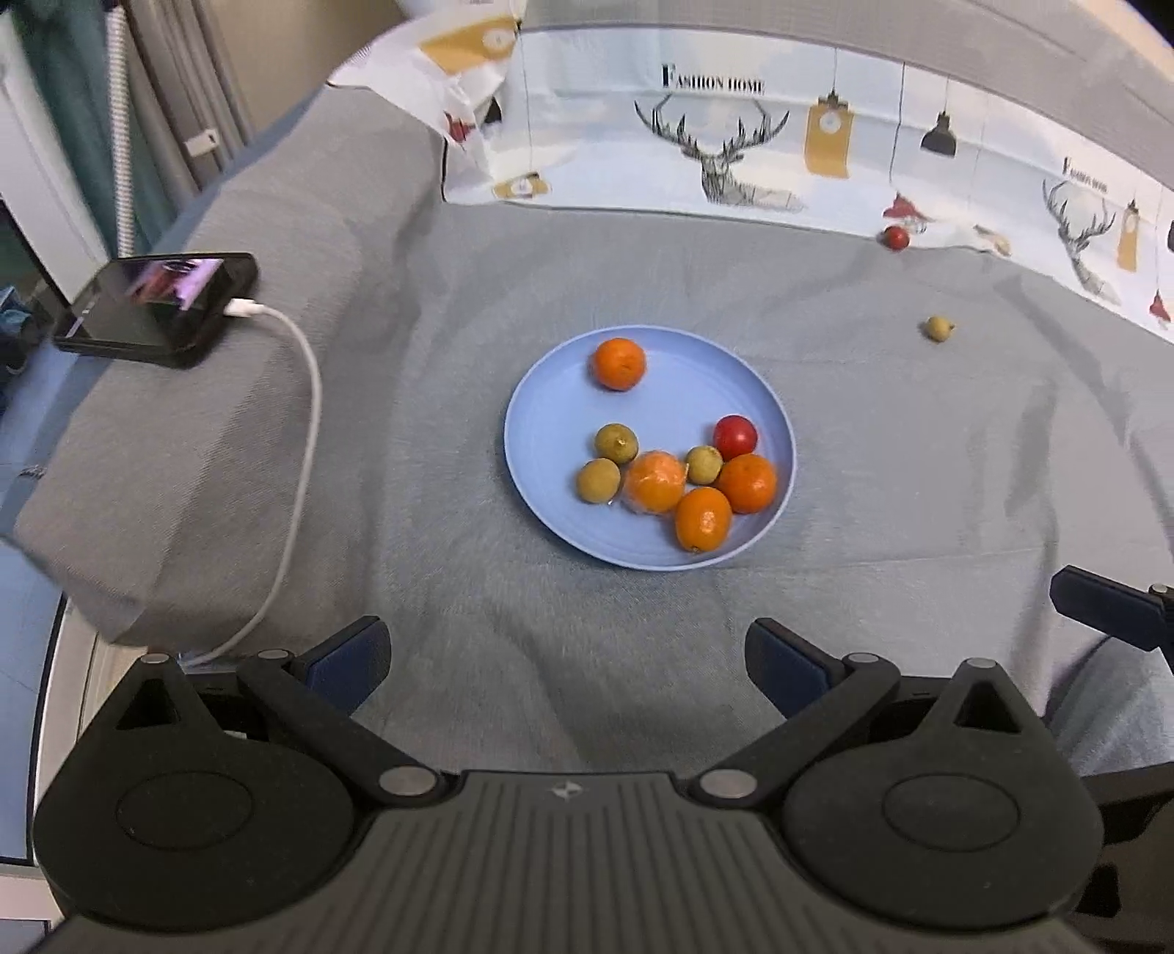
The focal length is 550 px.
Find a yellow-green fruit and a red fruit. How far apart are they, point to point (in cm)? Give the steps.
Yellow-green fruit: at (617, 445), depth: about 34.8 cm
Red fruit: at (735, 439), depth: about 35.3 cm
Offset in the image plane: about 8.0 cm
Depth offset = 35.3 - 34.8 = 0.5 cm
Distance = sqrt(offset in the image plane^2 + depth offset^2) = sqrt(8.0^2 + 0.5^2) = 8.0 cm
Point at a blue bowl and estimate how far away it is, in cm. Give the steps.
Position in the image: (695, 382)
Opposite edges: (504, 433), (795, 462)
Apparent size = sqrt((795 - 504)^2 + (462 - 433)^2) = 292 px
Physical size: about 19.4 cm
Distance from the camera = focal length * physical size / apparent size = 550 * 19.4 / 292 = 36.5 cm
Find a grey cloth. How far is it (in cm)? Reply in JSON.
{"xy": [972, 465], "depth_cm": 36.1}
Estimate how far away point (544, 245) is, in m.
0.489
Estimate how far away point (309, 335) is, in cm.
27.9
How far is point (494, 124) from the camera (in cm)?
55.7
